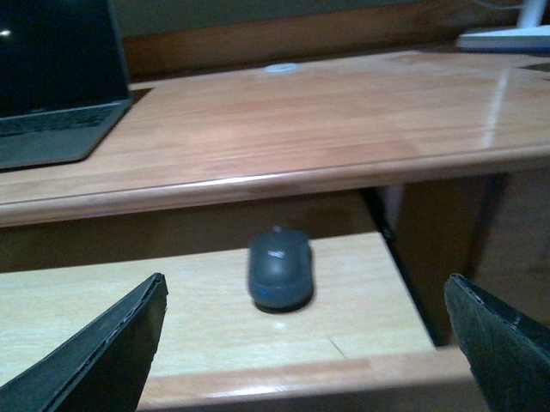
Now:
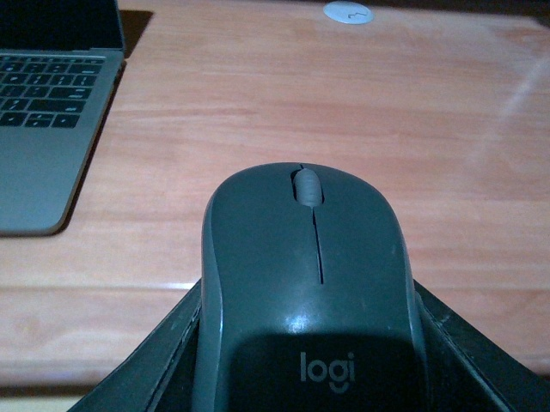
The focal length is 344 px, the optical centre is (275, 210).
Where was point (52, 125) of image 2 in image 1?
[84, 127]
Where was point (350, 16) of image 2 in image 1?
[280, 69]
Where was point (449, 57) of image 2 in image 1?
[344, 74]
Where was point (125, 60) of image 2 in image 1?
[132, 105]
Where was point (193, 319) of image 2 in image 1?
on the gripper
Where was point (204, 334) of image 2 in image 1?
on the gripper
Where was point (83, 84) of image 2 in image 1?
[106, 113]
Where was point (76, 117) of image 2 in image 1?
[99, 123]
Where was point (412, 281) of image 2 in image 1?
on the gripper
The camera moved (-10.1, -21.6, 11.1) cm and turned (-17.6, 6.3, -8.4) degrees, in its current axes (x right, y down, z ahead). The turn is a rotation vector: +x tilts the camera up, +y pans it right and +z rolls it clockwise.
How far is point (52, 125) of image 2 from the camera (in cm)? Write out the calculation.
Match in image 1: (84, 127)
Lens distortion: small
Corrected for the turn = (84, 127) rotated by (17.6, -6.3, 8.4) degrees = (22, -49)
Disparity in y = -49 - 125 = -174 px
Pixels from centre = -49 - 210 = -259 px
Depth = (focal length × move down - pixels from centre × move ahead) / disparity = (344 × (-21.6) - (-259) × 11.1) / (-174) = (-7430.4 - (-2874.9)) / (-174) = -4555.5 / (-174) = 26.2 cm
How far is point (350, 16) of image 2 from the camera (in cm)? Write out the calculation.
Match in image 1: (280, 69)
Lens distortion: small
Corrected for the turn = (280, 69) rotated by (17.6, -6.3, 8.4) degrees = (273, -78)
Disparity in y = -78 - 16 = -94 px
Pixels from centre = -78 - 210 = -288 px
Depth = (focal length × move down - pixels from centre × move ahead) / disparity = (344 × (-21.6) - (-288) × 11.1) / (-94) = (-7430.4 - (-3196.8)) / (-94) = -4233.6 / (-94) = 45.0 cm
